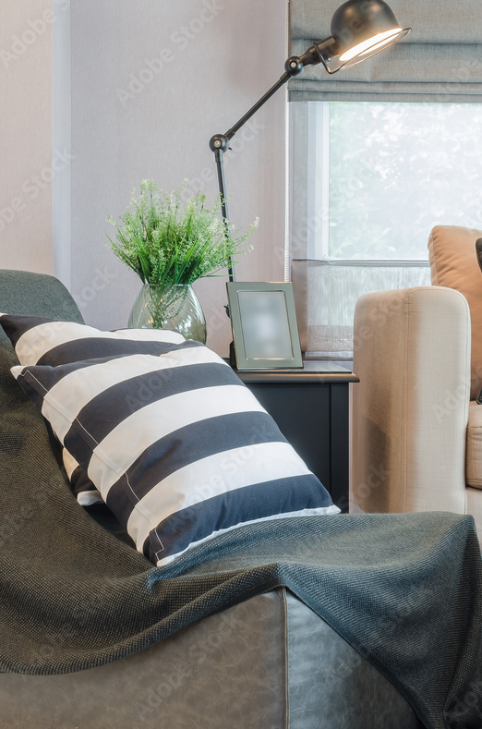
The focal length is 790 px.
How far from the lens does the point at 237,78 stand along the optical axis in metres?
2.65

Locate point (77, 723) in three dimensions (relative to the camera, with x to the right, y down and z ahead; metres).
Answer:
(-0.21, 0.46, 1.01)

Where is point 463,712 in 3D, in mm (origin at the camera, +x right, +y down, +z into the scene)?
(328, 513, 1153)

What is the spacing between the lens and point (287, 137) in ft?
8.75

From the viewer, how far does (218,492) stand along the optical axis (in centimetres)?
110

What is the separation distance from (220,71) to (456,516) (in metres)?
1.88

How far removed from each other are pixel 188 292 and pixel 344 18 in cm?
88

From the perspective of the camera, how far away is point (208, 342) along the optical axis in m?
2.72

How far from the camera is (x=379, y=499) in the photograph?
6.37 feet

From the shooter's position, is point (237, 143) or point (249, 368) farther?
point (237, 143)

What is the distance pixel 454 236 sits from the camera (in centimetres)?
227

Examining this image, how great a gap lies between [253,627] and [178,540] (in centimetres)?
17

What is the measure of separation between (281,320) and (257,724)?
121 cm

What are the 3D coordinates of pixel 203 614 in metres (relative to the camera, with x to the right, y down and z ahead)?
(-0.04, 0.30, 0.94)

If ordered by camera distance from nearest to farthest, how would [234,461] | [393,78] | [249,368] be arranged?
[234,461] < [249,368] < [393,78]

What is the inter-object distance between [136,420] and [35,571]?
0.82ft

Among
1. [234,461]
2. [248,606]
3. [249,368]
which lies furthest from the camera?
[249,368]

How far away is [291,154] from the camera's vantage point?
2.66 m

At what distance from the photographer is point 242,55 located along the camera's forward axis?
2650 mm

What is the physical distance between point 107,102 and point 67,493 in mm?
1789

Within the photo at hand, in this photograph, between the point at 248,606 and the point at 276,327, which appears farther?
the point at 276,327

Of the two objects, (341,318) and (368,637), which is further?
(341,318)

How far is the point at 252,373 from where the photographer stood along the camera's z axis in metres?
1.86
